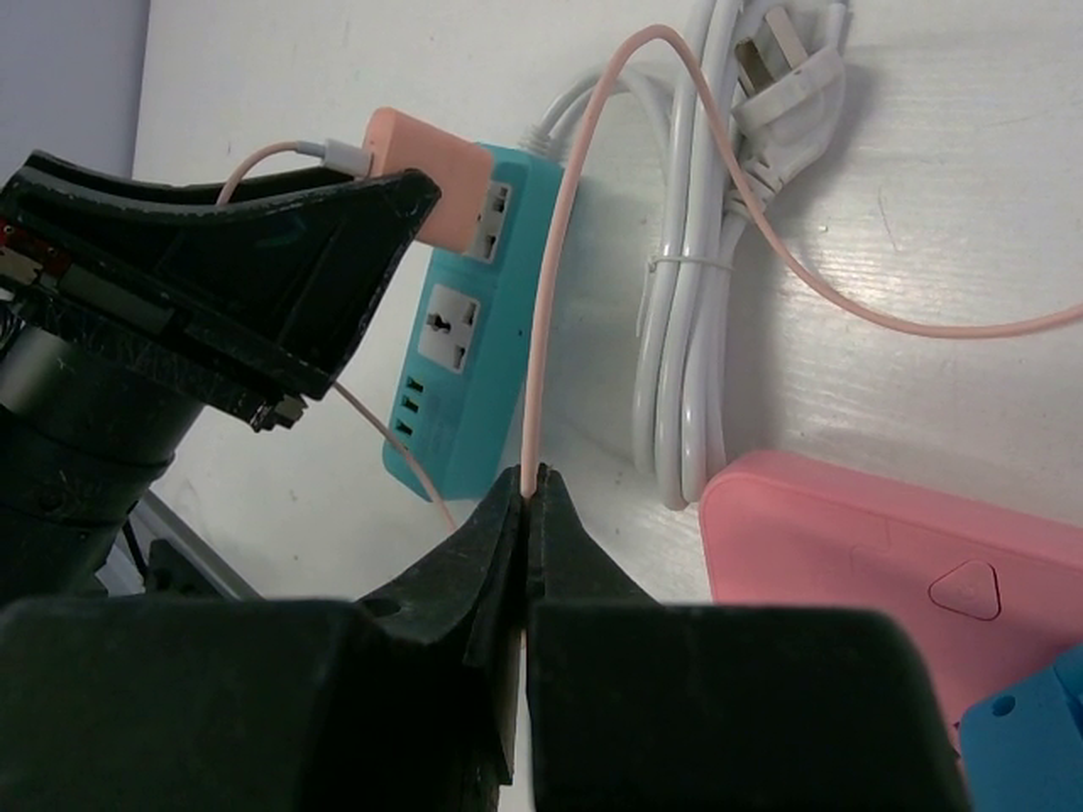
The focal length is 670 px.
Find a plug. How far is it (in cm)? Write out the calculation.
Pixel: (787, 117)
Endpoints: (740, 104), (841, 106)
Apparent span = sqrt((841 - 740)**2 + (106 - 104)**2) = 101 px
Physical span ~ 3.3 cm
Depth = focal length * physical span / apparent span = 670 * 3.3 / 101 = 21.9 cm
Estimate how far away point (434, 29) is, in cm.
35.4
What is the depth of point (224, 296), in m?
0.208
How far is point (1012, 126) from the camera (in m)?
0.186
